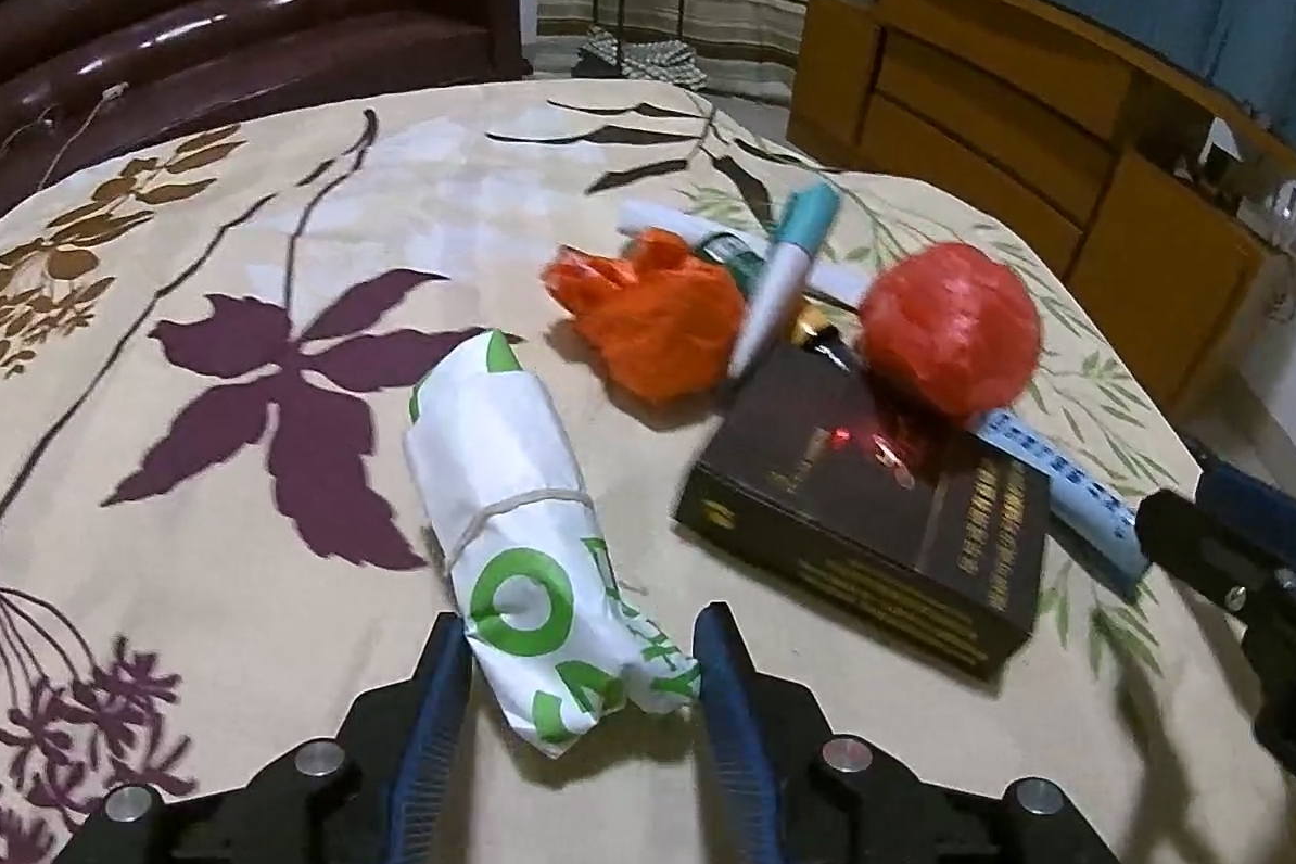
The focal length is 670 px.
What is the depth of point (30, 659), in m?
0.120
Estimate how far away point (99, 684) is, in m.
0.120
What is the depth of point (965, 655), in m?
0.129
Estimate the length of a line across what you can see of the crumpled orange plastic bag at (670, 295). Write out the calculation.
True size ≈ 4.3 cm
Endpoints: (590, 351), (717, 263)
Size in the image = sqrt((717 - 590)^2 + (351 - 263)^2) = 155 px
